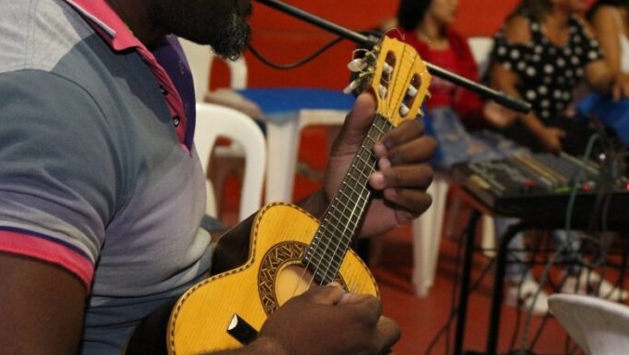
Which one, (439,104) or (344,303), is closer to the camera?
(344,303)

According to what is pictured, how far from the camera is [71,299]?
1.11 m

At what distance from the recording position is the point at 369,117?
1736mm

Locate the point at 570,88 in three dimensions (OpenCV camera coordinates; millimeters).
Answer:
(1252, -434, 5120)

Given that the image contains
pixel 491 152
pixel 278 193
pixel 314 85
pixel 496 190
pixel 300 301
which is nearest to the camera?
pixel 300 301

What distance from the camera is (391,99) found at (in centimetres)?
177

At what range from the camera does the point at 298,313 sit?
1.29m

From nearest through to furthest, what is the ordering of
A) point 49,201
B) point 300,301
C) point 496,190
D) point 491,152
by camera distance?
point 49,201 < point 300,301 < point 496,190 < point 491,152

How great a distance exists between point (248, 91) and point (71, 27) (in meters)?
2.92

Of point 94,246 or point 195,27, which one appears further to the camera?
point 195,27

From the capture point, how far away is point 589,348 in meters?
1.44

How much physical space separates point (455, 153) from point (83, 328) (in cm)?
323

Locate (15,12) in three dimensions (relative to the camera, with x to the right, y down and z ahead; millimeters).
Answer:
(-346, -191, 1198)

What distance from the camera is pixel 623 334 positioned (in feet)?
4.34

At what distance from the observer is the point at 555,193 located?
2476 millimetres

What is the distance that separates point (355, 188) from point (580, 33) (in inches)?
150

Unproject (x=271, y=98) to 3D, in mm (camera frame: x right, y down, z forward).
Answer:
(-166, -305, 3997)

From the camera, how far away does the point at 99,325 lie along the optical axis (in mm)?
1417

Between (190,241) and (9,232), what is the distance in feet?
1.34

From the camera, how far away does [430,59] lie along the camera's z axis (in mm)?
4779

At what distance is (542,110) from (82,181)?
4151mm

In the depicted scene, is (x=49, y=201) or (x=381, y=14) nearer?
(x=49, y=201)

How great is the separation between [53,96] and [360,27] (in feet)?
15.1
